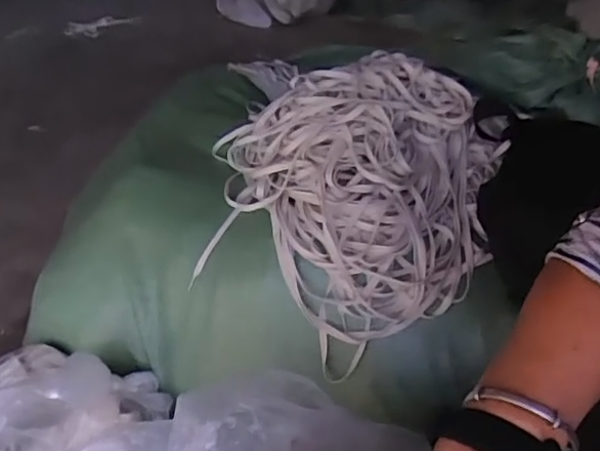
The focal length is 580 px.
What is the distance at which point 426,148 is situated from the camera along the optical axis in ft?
2.344

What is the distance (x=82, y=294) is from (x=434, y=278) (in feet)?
1.529

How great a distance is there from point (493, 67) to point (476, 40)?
0.174 metres

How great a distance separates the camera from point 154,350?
2.377ft

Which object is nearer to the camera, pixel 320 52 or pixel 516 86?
pixel 516 86

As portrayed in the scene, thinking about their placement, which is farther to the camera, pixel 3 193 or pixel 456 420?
pixel 3 193

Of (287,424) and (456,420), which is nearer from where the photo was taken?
(287,424)

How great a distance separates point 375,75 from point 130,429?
51.8cm

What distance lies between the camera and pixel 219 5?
2518mm

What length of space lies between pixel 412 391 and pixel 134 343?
1.149 ft

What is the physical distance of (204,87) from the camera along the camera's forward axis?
107.7 centimetres

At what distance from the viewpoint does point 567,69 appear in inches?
37.73

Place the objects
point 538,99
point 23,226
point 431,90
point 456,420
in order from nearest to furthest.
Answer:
point 456,420, point 431,90, point 538,99, point 23,226

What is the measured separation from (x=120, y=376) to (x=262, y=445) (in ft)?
1.106

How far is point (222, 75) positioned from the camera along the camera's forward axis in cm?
116.2

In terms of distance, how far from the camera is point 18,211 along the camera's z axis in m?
1.421

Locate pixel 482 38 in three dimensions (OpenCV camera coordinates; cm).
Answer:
(35.1, -35.9, 112.1)

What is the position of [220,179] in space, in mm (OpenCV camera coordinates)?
(-108, -62, 793)

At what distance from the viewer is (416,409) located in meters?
0.614

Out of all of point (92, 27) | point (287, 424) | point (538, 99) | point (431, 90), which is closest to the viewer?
point (287, 424)

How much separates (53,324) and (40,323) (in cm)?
2.5

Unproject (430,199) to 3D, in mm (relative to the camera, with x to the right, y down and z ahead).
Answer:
(151, -30, 674)

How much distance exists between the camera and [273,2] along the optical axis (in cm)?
248.3
